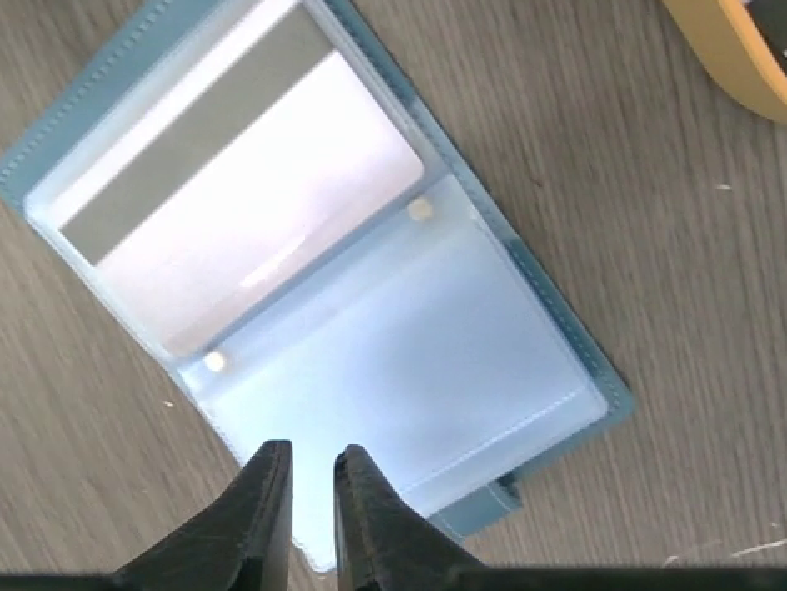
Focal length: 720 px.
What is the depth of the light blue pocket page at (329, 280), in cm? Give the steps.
True size: about 16.5 cm
Edge pixels: (121, 32), (516, 504)
Size in pixels = sqrt((516 - 121)^2 + (504 - 32)^2) = 615 px
Depth = focal length * true size / size in pixels = 720 * 16.5 / 615 = 19.3 cm
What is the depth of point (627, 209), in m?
0.178
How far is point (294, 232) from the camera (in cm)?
18.2
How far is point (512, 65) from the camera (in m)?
0.171
